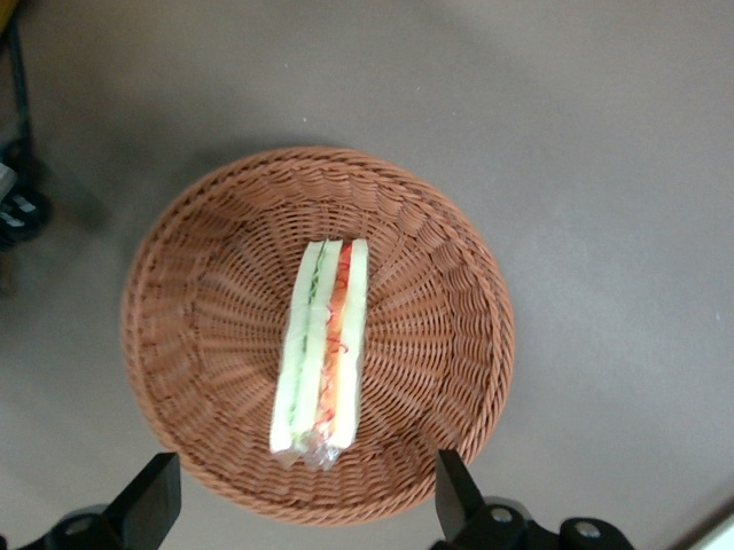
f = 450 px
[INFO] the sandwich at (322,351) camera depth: 28.4 cm
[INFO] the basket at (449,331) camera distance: 36.5 cm
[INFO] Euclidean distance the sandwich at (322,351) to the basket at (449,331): 12.5 cm
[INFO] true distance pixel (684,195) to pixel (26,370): 57.7 cm
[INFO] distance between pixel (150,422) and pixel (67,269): 15.3 cm
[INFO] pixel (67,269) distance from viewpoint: 38.0 cm
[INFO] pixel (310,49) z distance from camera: 33.8 cm
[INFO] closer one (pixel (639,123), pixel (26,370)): pixel (639,123)
